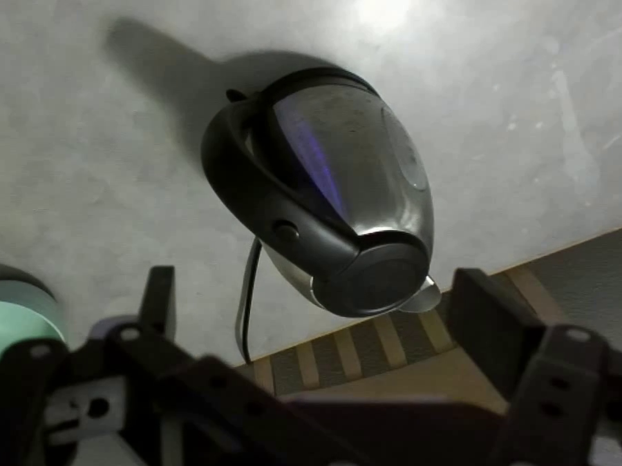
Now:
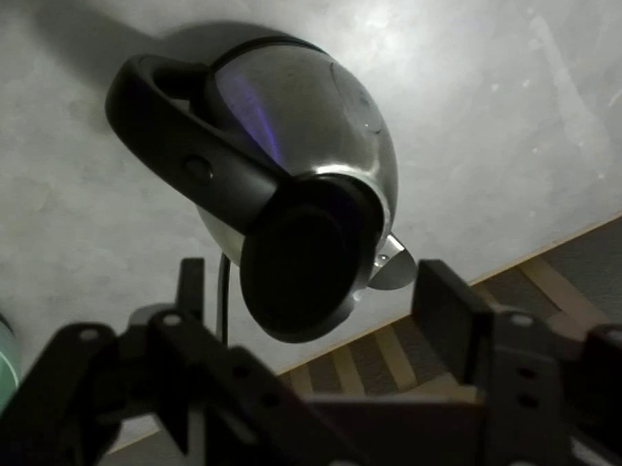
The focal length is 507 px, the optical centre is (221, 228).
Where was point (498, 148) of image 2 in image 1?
[506, 176]
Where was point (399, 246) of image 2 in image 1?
[430, 282]
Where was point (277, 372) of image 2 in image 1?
[286, 346]
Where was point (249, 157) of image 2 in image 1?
[330, 222]
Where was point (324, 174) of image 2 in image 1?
[384, 231]
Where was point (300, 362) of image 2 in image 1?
[306, 339]
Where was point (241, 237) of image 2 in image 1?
[309, 277]
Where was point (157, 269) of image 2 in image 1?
[194, 258]
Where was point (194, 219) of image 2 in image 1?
[232, 218]
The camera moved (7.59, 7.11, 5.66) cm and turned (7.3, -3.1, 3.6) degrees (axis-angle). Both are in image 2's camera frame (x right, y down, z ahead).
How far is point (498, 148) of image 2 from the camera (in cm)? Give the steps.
Match in image 1: (506, 176)
Lens distortion: small
Without the rotation = (506, 176) rotated by (-7.3, 3.1, -3.6) degrees = (539, 221)
Disparity in y = 221 - 148 = 73 px
Pixels from centre = 221 - 228 = -7 px
Depth = (focal length * move down - pixels from centre * move ahead) / disparity = (507 * 7.11 - (-7) * 5.66) / 73 = (3604.77 - (-39.62)) / 73 = 3644.39 / 73 = 49.9 cm
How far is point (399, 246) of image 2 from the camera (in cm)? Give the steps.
Match in image 1: (430, 282)
Lens distortion: small
Without the rotation = (430, 282) rotated by (-7.3, 3.1, -3.6) degrees = (473, 336)
Disparity in y = 336 - 246 = 90 px
Pixels from centre = 336 - 228 = 108 px
Depth = (focal length * move down - pixels from centre * move ahead) / disparity = (507 * 7.11 - 108 * 5.66) / 90 = (3604.77 - 611.28) / 90 = 2993.49 / 90 = 33.3 cm
